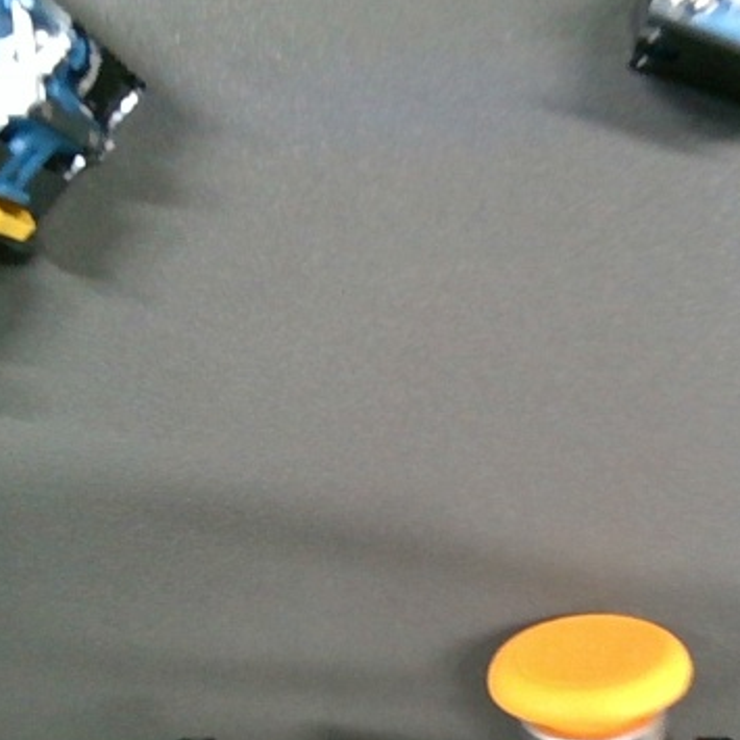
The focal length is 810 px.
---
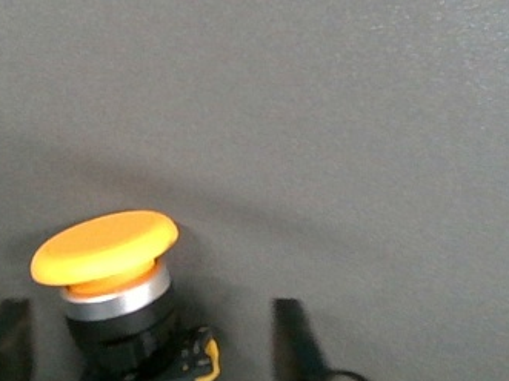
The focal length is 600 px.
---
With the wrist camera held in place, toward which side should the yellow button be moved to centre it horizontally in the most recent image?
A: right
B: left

A

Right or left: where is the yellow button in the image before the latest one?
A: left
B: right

B

